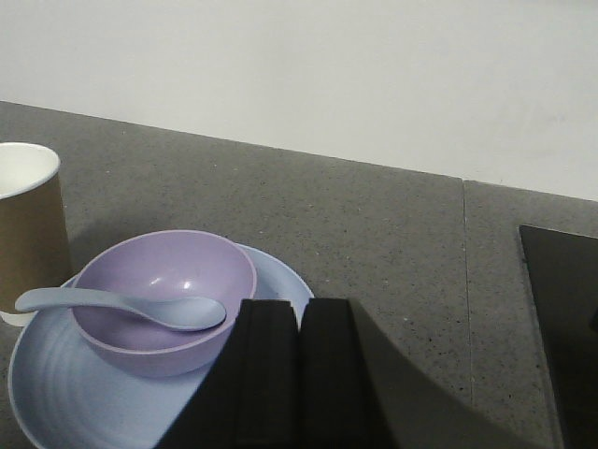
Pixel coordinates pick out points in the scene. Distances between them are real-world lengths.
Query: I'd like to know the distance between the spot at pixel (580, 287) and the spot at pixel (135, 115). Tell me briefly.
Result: roughly 25 inches
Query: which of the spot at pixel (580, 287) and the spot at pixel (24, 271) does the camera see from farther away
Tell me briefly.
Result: The spot at pixel (580, 287), I'd say.
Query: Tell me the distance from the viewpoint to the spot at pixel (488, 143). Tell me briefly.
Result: It's 24 inches away.
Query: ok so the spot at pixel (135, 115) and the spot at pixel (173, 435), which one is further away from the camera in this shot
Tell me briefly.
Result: The spot at pixel (135, 115) is further away.
